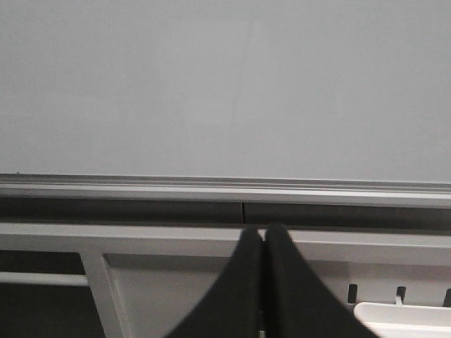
is the white tray seen at (446, 325) more right than the gripper fingers
Answer yes or no.

Yes

would 30 centimetres of forward travel leave the gripper short of the board seen at (263, 63)
Answer yes or no.

No

What lateral and vertical jog brings the TCP onto the line toward the board seen at (263, 63)? Write numbers in words.

Left: zero centimetres, up: three centimetres

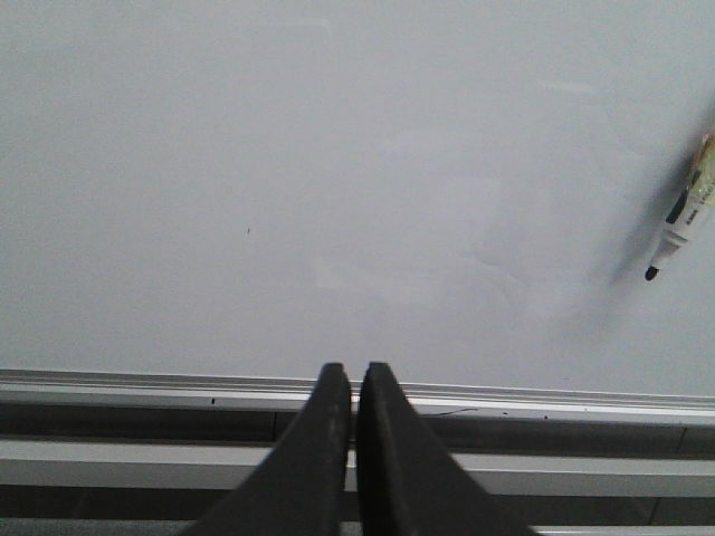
would 10 centimetres of forward travel leave the gripper short of the board seen at (336, 168)
Answer yes or no.

Yes

